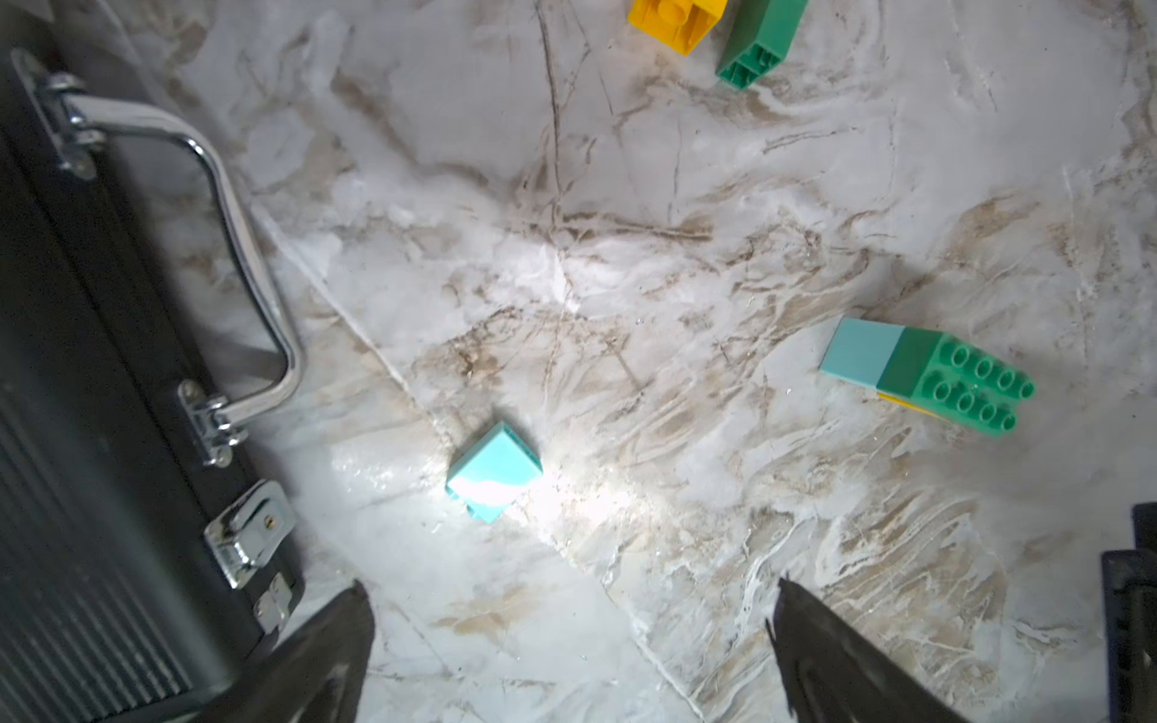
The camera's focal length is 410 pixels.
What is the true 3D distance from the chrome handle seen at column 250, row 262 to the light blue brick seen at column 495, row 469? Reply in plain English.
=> 5.4 inches
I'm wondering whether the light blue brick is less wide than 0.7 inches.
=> Nope.
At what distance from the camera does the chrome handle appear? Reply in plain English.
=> The chrome handle sits about 7.0 inches away.
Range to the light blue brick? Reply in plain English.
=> It's roughly 8.0 inches from the lens.
